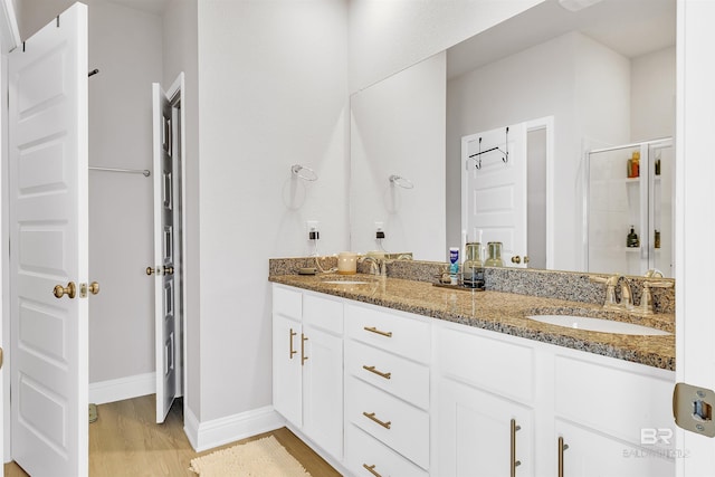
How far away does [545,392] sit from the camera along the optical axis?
1141 mm

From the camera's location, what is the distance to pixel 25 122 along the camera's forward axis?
1977 mm

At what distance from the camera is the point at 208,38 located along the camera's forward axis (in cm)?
232

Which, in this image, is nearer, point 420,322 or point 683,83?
point 683,83

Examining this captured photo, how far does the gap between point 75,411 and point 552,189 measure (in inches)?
81.8

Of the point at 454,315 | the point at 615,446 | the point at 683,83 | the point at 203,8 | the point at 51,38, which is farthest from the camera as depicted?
the point at 203,8

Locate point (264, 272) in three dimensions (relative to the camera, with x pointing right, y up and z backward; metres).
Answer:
(-0.54, -0.19, -2.52)

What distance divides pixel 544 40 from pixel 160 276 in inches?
90.6

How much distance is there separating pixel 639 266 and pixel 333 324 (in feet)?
3.98

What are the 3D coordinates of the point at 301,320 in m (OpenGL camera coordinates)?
(-0.29, -0.42, -2.23)

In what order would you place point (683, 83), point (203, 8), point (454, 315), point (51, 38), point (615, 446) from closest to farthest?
point (683, 83)
point (615, 446)
point (454, 315)
point (51, 38)
point (203, 8)

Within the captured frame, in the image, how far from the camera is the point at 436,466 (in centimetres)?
148

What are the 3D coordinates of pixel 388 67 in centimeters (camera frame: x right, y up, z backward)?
(18, 102, -260)

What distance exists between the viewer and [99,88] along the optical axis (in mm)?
2871

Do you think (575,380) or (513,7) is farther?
(513,7)

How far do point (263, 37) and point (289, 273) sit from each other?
4.50ft

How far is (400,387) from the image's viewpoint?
1604mm

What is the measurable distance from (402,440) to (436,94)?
1.67 m

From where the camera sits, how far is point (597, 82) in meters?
1.64

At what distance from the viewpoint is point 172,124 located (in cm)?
284

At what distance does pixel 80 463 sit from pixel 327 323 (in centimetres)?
111

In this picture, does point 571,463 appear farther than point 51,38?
No

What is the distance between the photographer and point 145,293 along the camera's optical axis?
10.1 ft
